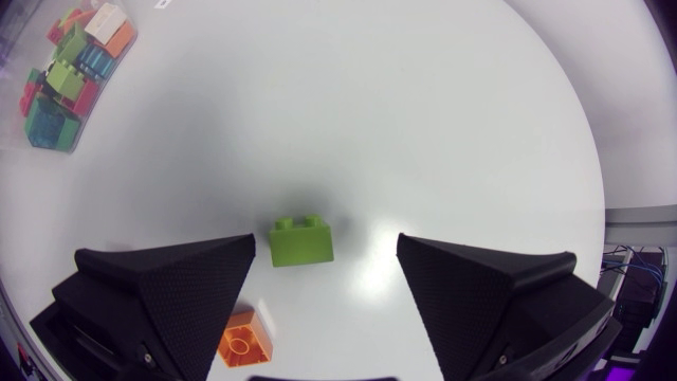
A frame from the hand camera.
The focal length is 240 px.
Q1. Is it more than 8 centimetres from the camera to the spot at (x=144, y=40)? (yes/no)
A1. yes

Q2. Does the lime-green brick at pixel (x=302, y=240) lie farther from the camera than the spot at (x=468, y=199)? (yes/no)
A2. no

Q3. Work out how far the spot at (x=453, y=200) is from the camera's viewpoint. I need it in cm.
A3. 16.2 centimetres

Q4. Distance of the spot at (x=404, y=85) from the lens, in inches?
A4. 6.5 inches

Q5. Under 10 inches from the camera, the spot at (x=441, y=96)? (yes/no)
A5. yes

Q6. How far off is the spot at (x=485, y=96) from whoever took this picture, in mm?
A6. 176 millimetres

